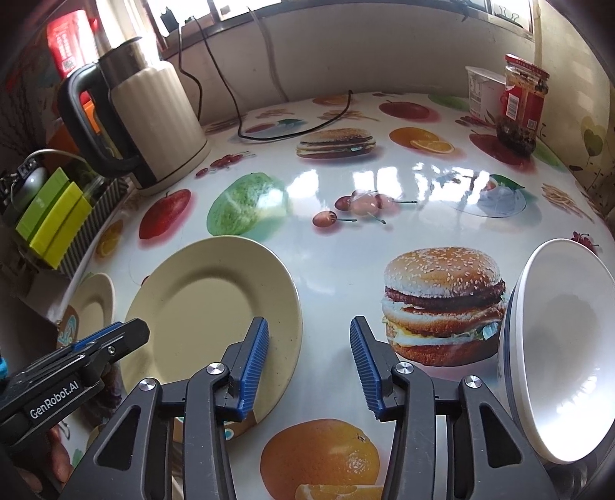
(1) In the actual world, the spot at pixel (293, 428) is how far from the spot at pixel (245, 402) (cm)? Return JSON.
Solution: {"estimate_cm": 5.9}
(2) What's the depth of the spot at pixel (404, 224) in this frame (cm)? Return JSON.
Solution: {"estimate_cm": 16.8}
(3) Need depth of the spot at pixel (441, 336) from the camera. (in cm) Return JSON.
Solution: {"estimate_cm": 11.8}
(4) How far off is the spot at pixel (353, 388) from the spot at pixel (441, 336) (cm)? Return JSON.
Solution: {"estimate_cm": 5.9}
